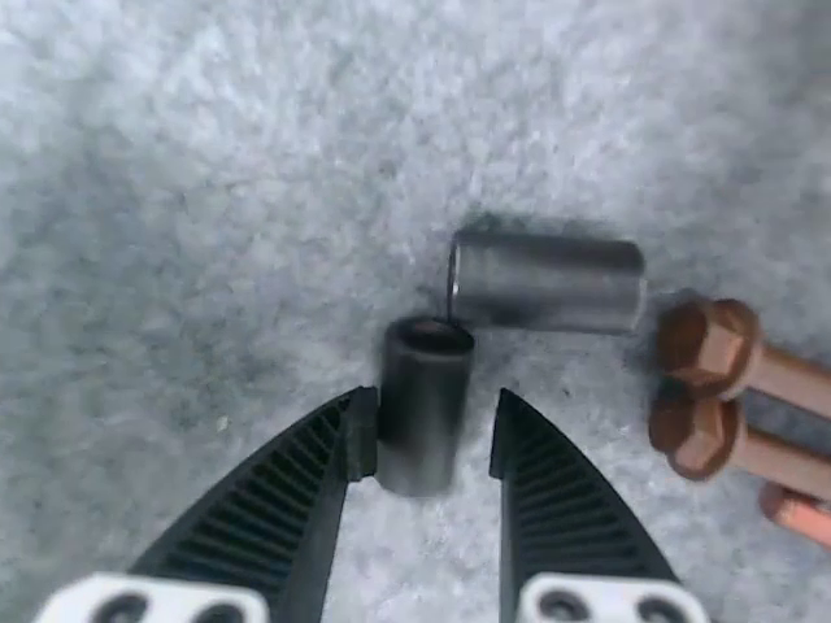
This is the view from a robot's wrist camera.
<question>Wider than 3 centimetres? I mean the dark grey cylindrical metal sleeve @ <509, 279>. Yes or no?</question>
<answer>No.</answer>
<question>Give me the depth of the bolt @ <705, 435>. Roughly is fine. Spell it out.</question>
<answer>Twelve centimetres.</answer>
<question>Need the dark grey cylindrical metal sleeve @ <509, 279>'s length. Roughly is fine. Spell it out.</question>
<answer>Four centimetres.</answer>
